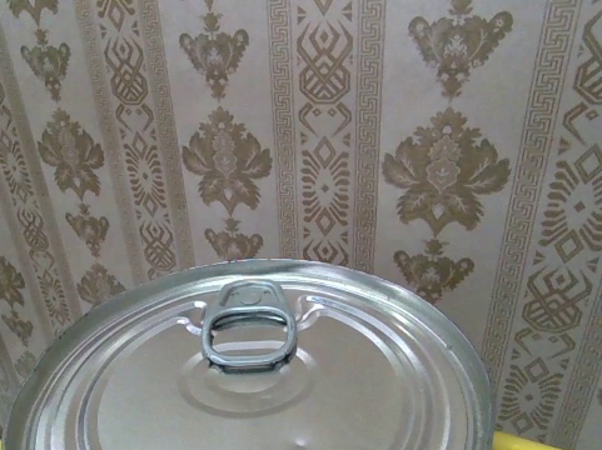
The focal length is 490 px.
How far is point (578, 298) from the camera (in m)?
0.28
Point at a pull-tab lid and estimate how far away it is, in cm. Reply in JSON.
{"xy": [258, 416], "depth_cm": 8.1}
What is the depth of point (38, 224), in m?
0.45
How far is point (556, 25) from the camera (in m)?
0.23
